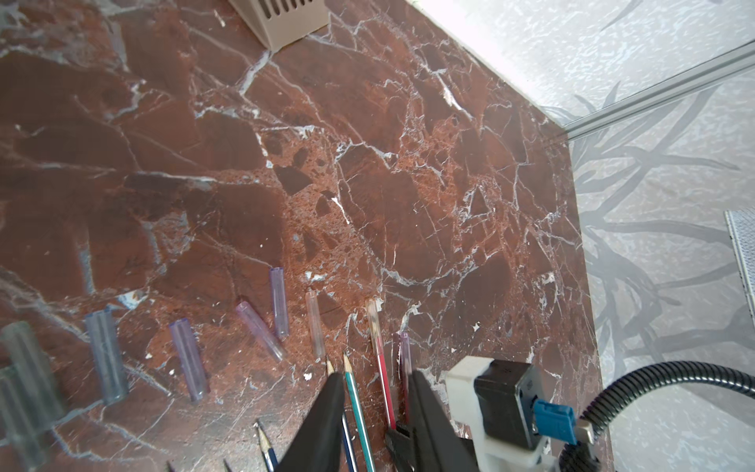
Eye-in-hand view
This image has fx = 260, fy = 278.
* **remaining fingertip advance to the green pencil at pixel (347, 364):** 9cm
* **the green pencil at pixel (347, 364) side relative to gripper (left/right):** left
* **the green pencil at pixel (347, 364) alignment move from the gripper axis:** left by 2cm, then down by 10cm
